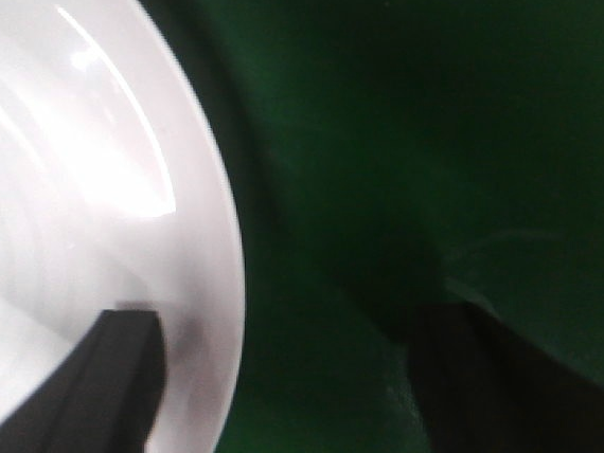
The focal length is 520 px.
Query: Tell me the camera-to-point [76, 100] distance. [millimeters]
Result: 113
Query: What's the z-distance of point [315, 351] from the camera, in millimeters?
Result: 140
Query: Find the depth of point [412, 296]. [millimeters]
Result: 135
